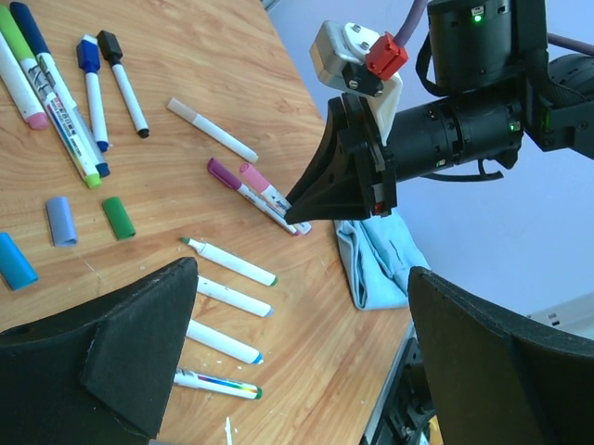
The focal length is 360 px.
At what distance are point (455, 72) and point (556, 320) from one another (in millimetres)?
309

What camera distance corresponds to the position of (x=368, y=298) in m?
0.50

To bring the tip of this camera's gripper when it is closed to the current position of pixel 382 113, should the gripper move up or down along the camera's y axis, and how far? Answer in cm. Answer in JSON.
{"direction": "up", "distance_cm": 9.5}

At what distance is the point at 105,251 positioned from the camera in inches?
9.66

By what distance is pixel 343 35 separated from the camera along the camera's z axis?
230 mm

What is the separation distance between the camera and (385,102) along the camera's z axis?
0.24 m

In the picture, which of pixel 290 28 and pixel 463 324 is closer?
pixel 463 324

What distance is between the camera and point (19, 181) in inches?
8.68

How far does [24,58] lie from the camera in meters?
0.25

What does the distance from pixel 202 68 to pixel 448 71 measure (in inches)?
12.38

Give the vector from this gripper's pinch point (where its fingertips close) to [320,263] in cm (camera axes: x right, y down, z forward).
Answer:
(2.4, 3.1, 32.8)

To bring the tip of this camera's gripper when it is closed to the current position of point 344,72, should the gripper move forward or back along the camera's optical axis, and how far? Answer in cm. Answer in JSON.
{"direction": "forward", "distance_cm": 7.4}

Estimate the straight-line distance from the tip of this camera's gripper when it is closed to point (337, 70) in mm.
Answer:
139

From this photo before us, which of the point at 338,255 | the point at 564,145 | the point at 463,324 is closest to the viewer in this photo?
the point at 463,324

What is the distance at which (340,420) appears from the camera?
36.7 cm

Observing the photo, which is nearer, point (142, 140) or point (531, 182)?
point (142, 140)

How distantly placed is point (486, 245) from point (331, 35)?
2.069 feet

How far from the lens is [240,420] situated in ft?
0.89

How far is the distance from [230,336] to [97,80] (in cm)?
23.8

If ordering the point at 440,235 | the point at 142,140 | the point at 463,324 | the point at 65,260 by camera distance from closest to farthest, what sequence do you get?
the point at 463,324 → the point at 65,260 → the point at 142,140 → the point at 440,235

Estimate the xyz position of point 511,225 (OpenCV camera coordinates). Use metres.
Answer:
(0.406, 0.000, 0.699)

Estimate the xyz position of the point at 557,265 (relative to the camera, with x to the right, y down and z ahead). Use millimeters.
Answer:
(482, 75, 679)

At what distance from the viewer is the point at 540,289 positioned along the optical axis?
0.70m

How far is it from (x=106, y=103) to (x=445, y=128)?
0.910ft

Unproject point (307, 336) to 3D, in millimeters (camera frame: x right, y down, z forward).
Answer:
(5, 118, 385)

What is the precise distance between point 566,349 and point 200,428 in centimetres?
24.3

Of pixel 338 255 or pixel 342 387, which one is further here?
pixel 338 255
